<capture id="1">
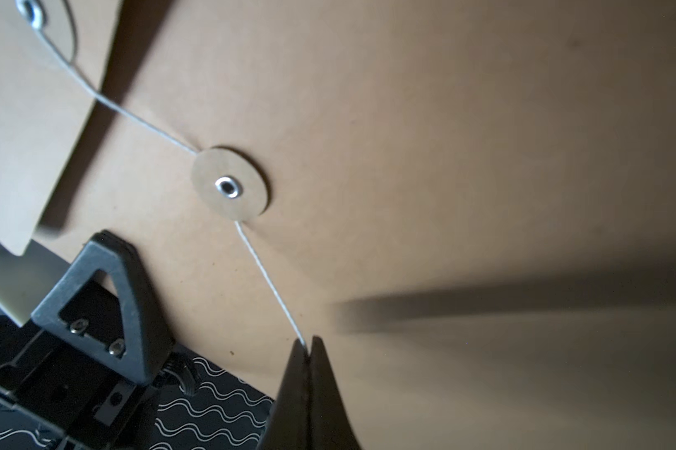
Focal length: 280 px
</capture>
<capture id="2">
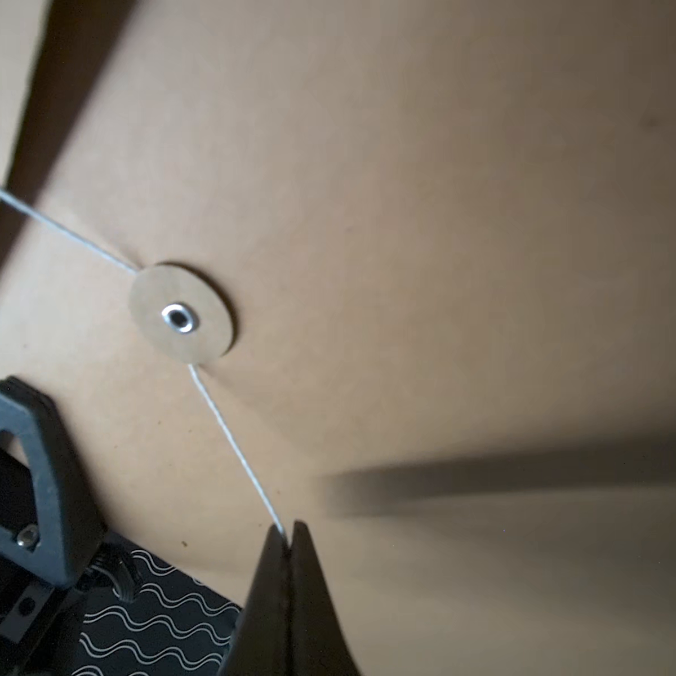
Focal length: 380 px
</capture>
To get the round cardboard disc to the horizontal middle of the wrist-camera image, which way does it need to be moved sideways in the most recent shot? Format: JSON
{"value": "right"}
